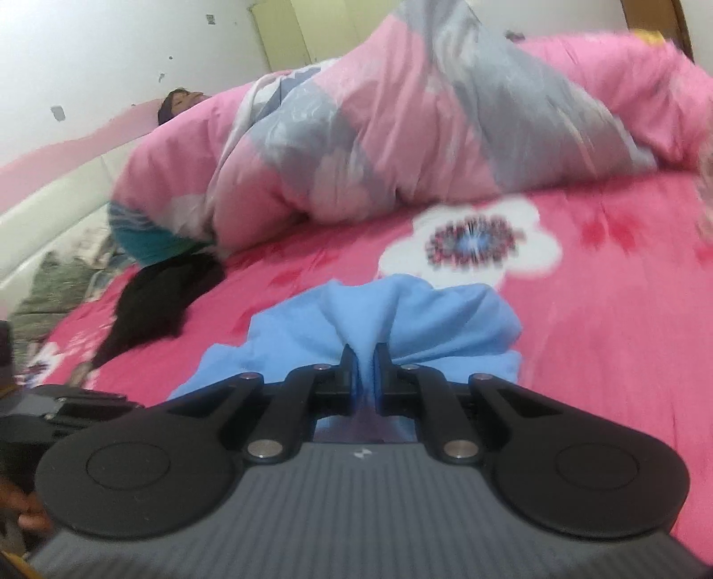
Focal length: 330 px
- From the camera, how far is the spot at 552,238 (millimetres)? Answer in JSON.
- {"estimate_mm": 372}
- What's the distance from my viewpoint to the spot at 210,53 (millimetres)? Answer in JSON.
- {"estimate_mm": 1577}
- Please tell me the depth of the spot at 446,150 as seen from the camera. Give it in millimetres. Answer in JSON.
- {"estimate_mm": 466}
